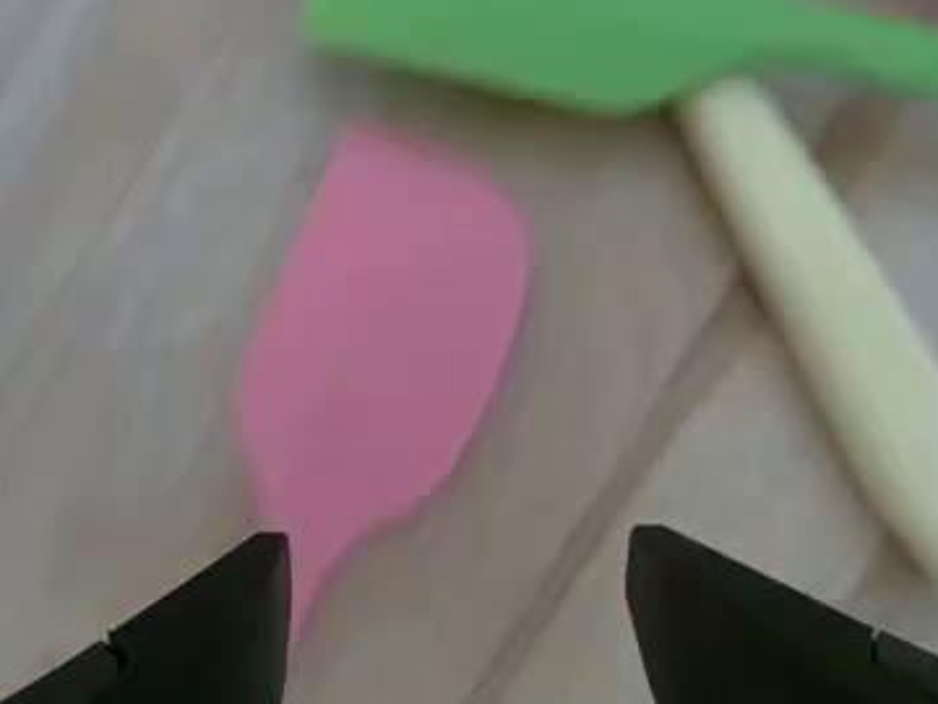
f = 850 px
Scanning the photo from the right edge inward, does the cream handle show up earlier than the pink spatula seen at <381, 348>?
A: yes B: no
A
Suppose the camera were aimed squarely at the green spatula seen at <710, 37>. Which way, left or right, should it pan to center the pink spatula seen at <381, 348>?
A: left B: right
A
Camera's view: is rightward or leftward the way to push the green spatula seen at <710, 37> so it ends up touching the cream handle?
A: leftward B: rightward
B
